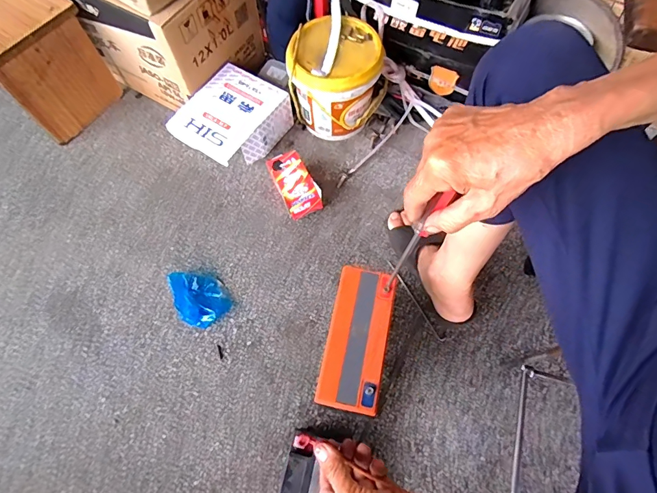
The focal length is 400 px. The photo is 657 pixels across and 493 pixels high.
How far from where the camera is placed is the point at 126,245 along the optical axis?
29.75 inches

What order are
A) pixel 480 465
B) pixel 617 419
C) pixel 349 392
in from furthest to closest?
pixel 480 465, pixel 349 392, pixel 617 419

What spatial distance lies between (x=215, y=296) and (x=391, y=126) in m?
0.499

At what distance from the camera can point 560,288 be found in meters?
0.385

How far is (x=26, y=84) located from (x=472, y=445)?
98.4 cm

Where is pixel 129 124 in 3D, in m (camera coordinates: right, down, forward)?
(-0.434, -0.265, 0.875)

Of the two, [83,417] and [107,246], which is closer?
[83,417]

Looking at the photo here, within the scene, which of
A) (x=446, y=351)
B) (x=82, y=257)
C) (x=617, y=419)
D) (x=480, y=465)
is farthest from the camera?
(x=82, y=257)

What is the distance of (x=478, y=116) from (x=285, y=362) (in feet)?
1.644

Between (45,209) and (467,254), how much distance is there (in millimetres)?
790

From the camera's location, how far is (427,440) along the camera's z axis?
61.1 cm

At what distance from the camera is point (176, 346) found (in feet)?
2.218

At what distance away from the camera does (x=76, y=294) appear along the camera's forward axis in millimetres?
717

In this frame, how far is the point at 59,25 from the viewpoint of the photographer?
726 millimetres

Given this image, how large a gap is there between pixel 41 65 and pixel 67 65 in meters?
0.049

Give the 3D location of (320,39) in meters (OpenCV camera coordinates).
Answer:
(-0.014, -0.380, 0.736)

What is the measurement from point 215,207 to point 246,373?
1.064 ft

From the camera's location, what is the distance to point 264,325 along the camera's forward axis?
690mm

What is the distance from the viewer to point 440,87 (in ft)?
2.729

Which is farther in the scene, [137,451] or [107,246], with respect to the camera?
[107,246]

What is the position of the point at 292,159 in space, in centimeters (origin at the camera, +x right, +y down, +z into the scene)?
(-6.7, -16.5, 75.8)

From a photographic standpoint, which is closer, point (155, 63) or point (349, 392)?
point (349, 392)

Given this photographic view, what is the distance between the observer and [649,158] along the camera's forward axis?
338 mm
